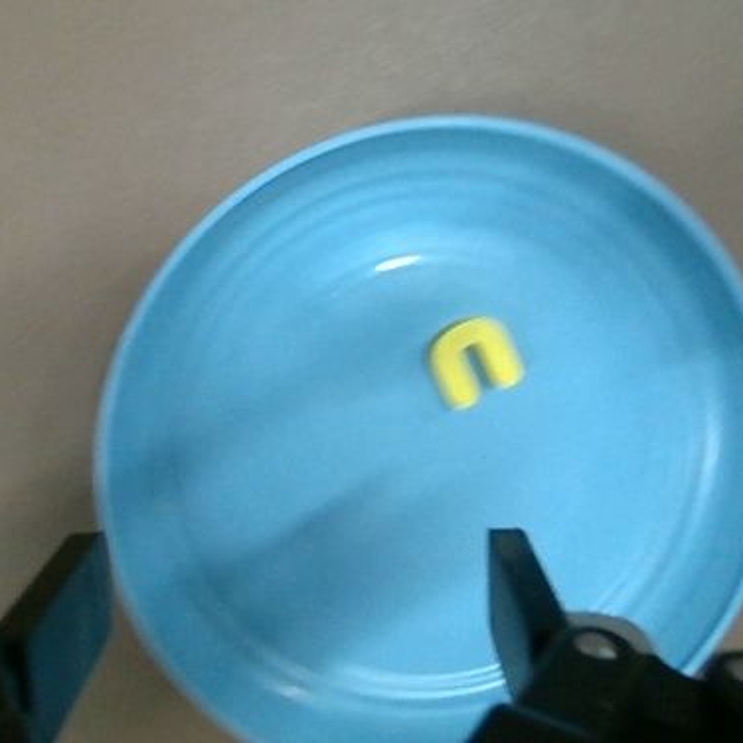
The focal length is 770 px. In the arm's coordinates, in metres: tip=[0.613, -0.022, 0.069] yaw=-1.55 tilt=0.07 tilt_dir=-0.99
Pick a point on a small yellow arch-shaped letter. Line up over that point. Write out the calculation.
Small yellow arch-shaped letter: pixel (483, 336)
Going straight down, the gripper lands at: (297, 451)
Error right in the image ≈ 0.055 m
Error up in the image ≈ 0.035 m
Image right, in the arm's axes = (cos(yaw), sin(yaw)) = (cos(-1.55), sin(-1.55)) = (0.021, -1.000)
Image up, in the arm's axes = (-sin(yaw), cos(yaw)) = (1.000, 0.021)
Move = error right · image right + error up · image up = 0.055 · (0.021, -1.000) + 0.035 · (1.000, 0.021) = (0.036, -0.054) m
Goal = tip + move = (0.613, -0.022) + (0.036, -0.054) = (0.649, -0.076) m
Distance to move = √(0.036² + (-0.054)²) = 0.065 m
Lined up already (within 0.02 m)? 0.065 ≥ 0.02, so no
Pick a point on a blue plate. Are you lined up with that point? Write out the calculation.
Blue plate: pixel (301, 485)
Going straight down, the gripper lands at: (297, 451)
Error right in the image ≈ 0.001 m
Error up in the image ≈ -0.010 m
Image right, in the arm's axes = (cos(yaw), sin(yaw)) = (cos(-1.55), sin(-1.55)) = (0.021, -1.000)
Image up, in the arm's axes = (-sin(yaw), cos(yaw)) = (1.000, 0.021)
Move = error right · image right + error up · image up = 0.001 · (0.021, -1.000) + (-0.010) · (1.000, 0.021) = (-0.010, -0.001) m
Goal = tip + move = (0.613, -0.022) + (-0.010, -0.001) = (0.603, -0.023) m
Distance to move = √((-0.010)² + (-0.001)²) = 0.010 m
Lined up (within 0.02 m)? 0.010 < 0.02, so yes
